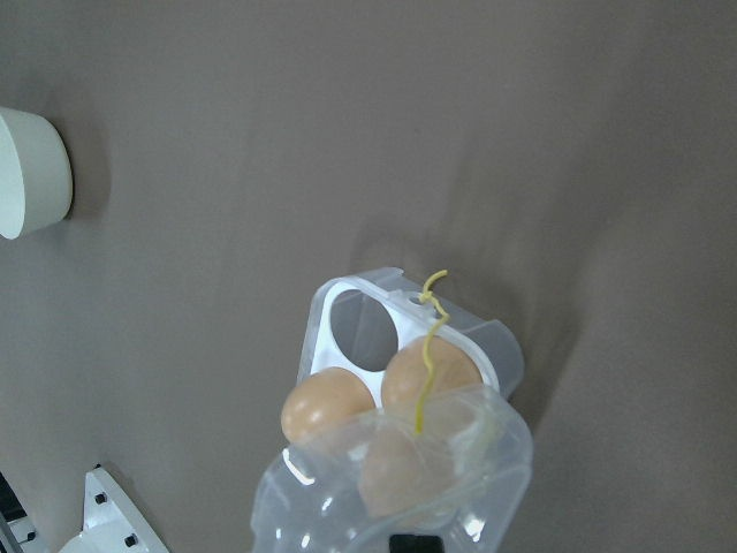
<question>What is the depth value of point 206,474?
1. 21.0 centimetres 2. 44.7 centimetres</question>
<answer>2</answer>
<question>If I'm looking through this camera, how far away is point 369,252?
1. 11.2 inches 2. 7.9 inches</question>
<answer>1</answer>
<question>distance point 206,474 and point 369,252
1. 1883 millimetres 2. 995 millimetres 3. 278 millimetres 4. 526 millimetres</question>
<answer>3</answer>
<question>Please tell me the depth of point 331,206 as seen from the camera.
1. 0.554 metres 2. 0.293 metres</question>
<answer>2</answer>
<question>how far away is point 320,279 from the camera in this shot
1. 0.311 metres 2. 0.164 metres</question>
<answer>1</answer>
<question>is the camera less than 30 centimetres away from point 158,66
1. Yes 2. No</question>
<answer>2</answer>
